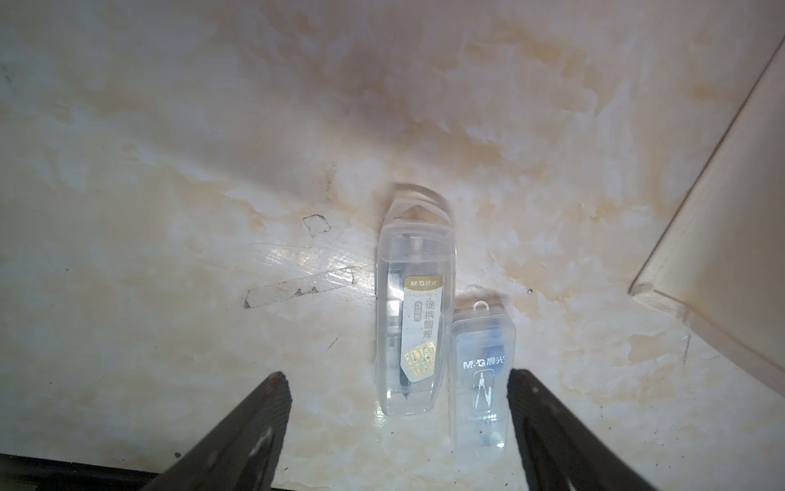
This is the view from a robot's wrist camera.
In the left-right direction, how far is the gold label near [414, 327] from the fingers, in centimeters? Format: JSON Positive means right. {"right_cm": 1.2}
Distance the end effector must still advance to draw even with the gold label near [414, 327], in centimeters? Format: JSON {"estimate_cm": 5.9}
